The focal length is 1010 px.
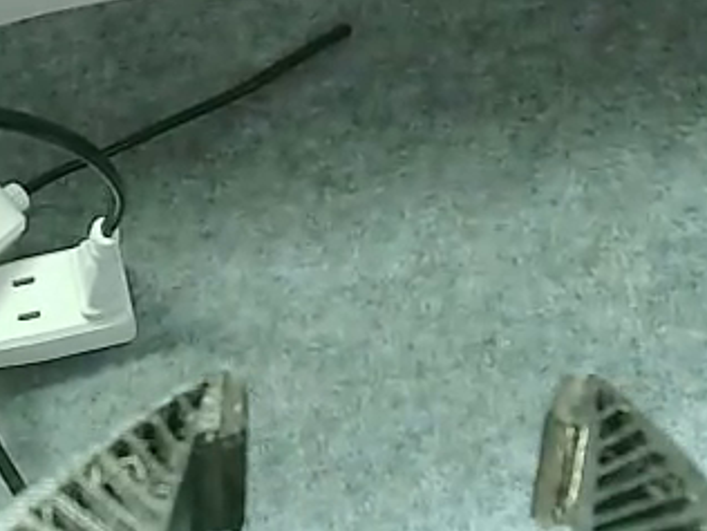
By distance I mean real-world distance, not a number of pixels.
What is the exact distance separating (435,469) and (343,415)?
1.28 inches

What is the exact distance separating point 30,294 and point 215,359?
2.44 inches

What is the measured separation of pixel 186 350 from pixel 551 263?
0.122 metres

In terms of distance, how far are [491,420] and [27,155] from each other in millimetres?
188

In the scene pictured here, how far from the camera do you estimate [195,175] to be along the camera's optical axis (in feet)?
1.156

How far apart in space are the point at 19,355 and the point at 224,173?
9.2 cm

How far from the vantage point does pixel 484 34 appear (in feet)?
1.192

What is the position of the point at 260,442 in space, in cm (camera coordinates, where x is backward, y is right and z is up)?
(-31.6, -2.9, -5.5)

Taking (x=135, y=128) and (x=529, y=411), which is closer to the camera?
(x=529, y=411)

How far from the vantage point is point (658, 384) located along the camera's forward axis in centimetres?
31.2

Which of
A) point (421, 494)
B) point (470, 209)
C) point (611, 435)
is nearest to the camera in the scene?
point (611, 435)

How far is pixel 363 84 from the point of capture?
0.360 m

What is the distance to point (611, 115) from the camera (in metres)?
0.347

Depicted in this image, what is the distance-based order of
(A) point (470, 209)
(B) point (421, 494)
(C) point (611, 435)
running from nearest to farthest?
(C) point (611, 435), (B) point (421, 494), (A) point (470, 209)

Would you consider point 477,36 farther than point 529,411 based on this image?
Yes

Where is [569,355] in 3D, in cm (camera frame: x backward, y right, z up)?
(-31.7, 6.7, -2.8)

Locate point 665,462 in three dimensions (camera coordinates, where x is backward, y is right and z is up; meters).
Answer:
(-0.111, 0.033, -0.021)

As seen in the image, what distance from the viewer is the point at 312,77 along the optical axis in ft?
1.190

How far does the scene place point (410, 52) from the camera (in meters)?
0.363

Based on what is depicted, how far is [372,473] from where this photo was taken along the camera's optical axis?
0.309m

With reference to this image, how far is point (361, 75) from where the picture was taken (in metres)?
0.362

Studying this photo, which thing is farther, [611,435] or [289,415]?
[289,415]
